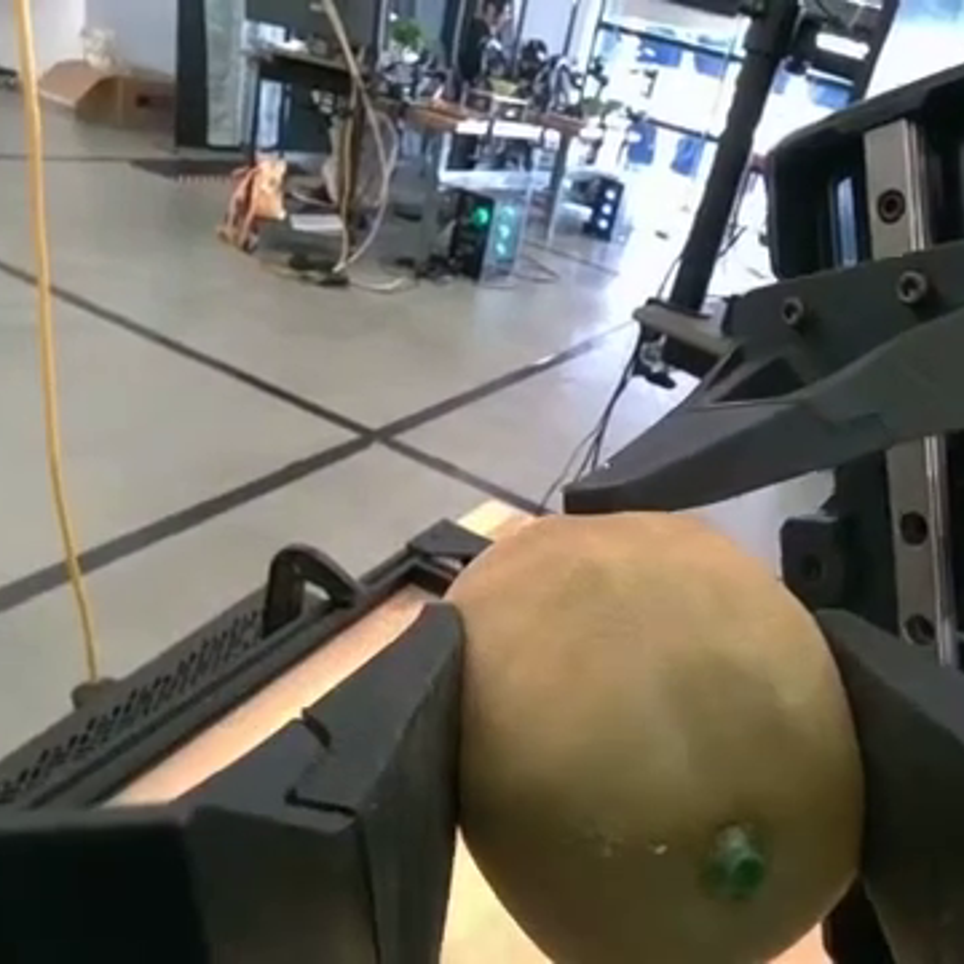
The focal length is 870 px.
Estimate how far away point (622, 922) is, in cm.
8.4
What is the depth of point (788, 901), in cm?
8.5
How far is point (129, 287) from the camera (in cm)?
357.5
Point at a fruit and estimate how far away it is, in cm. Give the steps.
Position in the image: (657, 740)
Edges: (462, 751), (853, 728)
Size in pixels = sqrt((853 - 462)^2 + (751 - 728)^2) = 392 px
Actual size: about 4.1 cm
Depth = focal length * actual size / size in pixels = 870 * 4.1 / 392 = 9.1 cm
